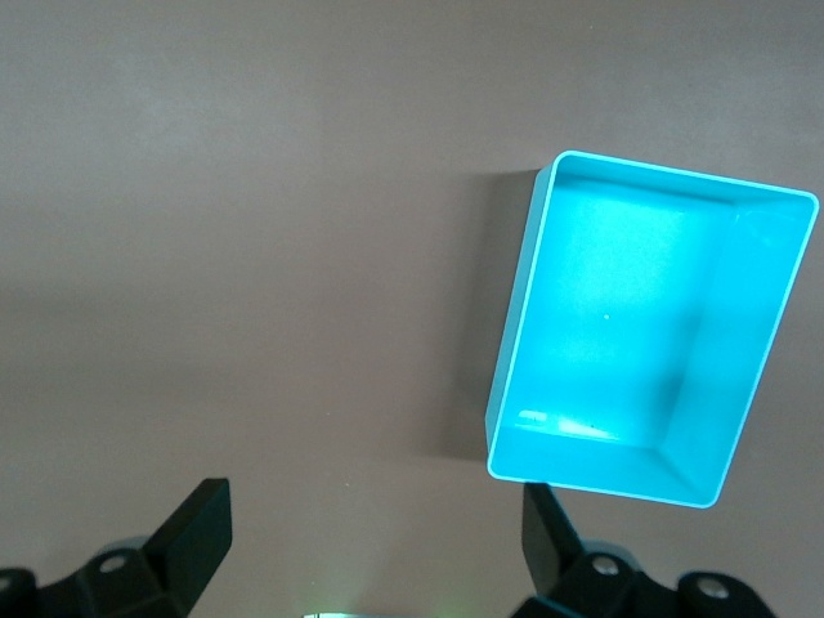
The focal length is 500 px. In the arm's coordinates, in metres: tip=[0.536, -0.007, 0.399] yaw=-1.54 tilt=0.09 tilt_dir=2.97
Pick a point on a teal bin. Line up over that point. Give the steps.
Teal bin: pixel (514, 323)
Where the gripper would land: (408, 290)
Error right in the image ≈ 0.101 m
Error up in the image ≈ -0.018 m
Image right, in the arm's axes = (cos(yaw), sin(yaw)) = (cos(-1.54), sin(-1.54)) = (0.031, -1.000)
Image up, in the arm's axes = (-sin(yaw), cos(yaw)) = (1.000, 0.031)
Move = error right × image right + error up × image up = 0.101 × (0.031, -1.000) + (-0.018) × (1.000, 0.031) = (-0.015, -0.102) m
New position = tip + move = (0.536, -0.007) + (-0.015, -0.102) = (0.521, -0.109) m
Distance to move = √((-0.015)² + (-0.102)²) = 0.103 m
Already lined up (within 0.02 m)? 0.103 ≥ 0.02, so no
